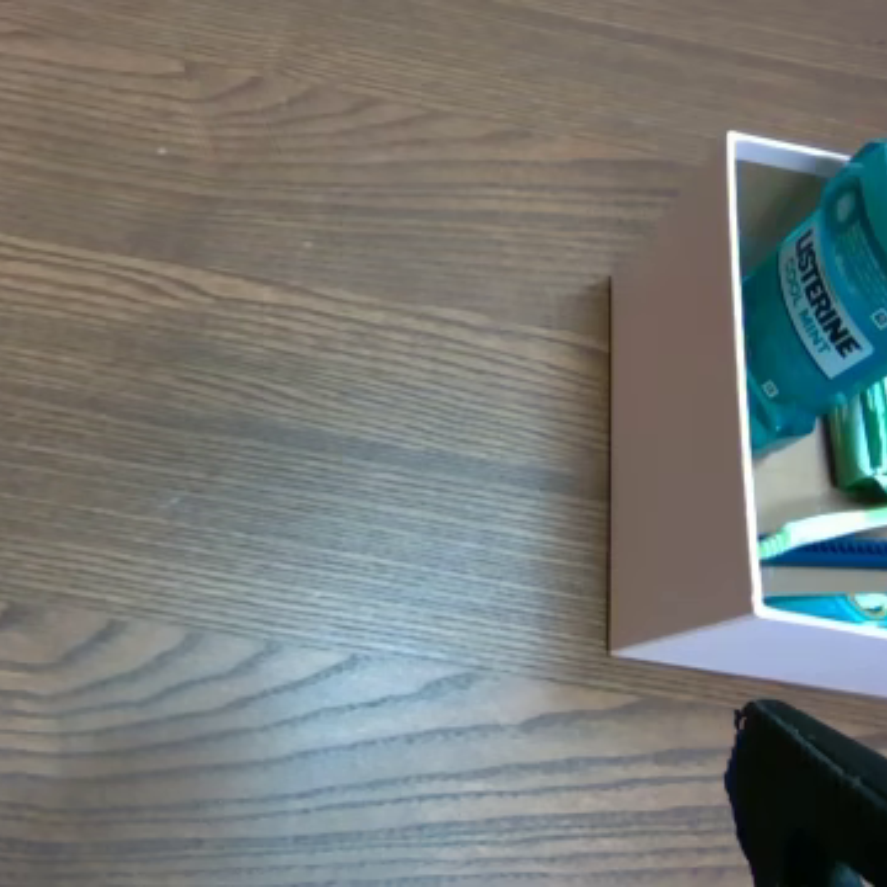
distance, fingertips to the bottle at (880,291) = 0.27 metres
